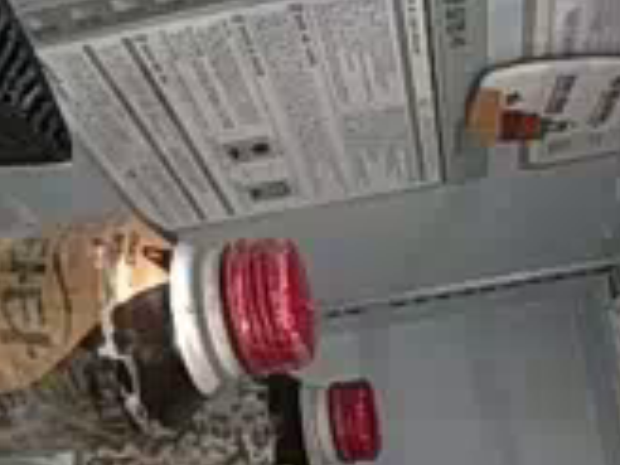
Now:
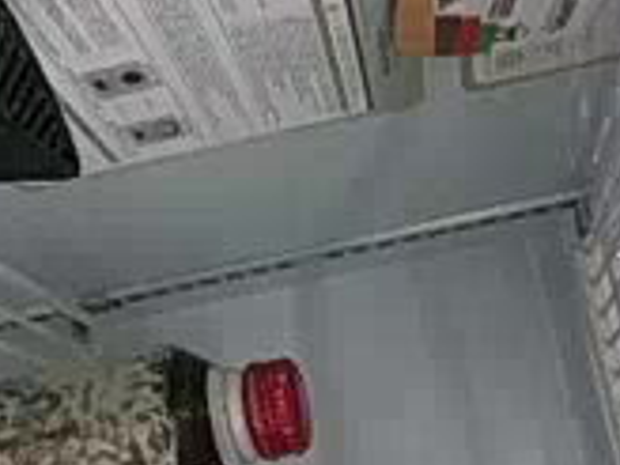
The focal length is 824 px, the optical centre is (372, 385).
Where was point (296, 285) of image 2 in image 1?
[363, 330]
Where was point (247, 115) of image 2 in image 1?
[344, 181]
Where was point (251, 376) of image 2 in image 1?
[336, 391]
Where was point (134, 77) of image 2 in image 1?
[261, 148]
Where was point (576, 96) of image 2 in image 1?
[613, 177]
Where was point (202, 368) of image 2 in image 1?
[295, 384]
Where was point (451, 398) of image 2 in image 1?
[495, 434]
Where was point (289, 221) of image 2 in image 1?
[364, 271]
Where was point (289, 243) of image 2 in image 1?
[361, 291]
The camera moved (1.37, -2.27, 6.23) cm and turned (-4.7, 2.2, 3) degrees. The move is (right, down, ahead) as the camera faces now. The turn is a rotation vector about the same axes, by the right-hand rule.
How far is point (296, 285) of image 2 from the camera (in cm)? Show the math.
Same point in image 1: (363, 330)
Lens distortion: small
Without the rotation = (363, 330) rotated by (4.7, -2.2, -3) degrees = (326, 263)
Parallax in x = 326 - 296 = 30 px
Pixels from centre = 326 - 372 = -46 px
Depth = (focal length * move right - pixels from centre * move ahead) / parallax = (824 * 1.37 - (-46) * 6.23) / 30 = (1128.88 - (-286.58)) / 30 = 1415.46 / 30 = 47.2 cm
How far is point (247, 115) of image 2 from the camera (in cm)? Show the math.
Same point in image 1: (344, 181)
Lens distortion: small
Without the rotation = (344, 181) rotated by (4.7, -2.2, -3) degrees = (298, 110)
Parallax in x = 298 - 247 = 51 px
Pixels from centre = 298 - 372 = -74 px
Depth = (focal length * move right - pixels from centre * move ahead) / parallax = (824 * 1.37 - (-74) * 6.23) / 51 = (1128.88 - (-461.02)) / 51 = 1589.9 / 51 = 31.2 cm
